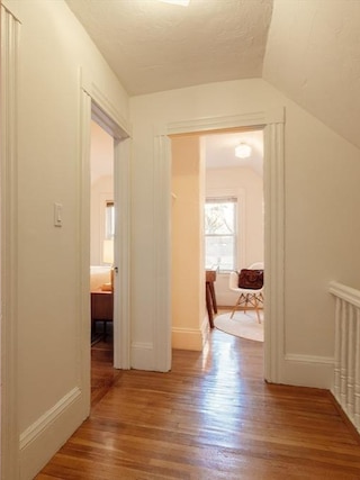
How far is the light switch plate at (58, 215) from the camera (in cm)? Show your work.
Opposite edges: (58, 203), (58, 227)
Real span ≈ 12.7 cm
Span in pixels = 227 − 203 = 24 px
Focal length ≈ 320 px
Distance from the camera = focal length × real span / span in pixels = 320 × 12.7 / 24 = 169.3 cm
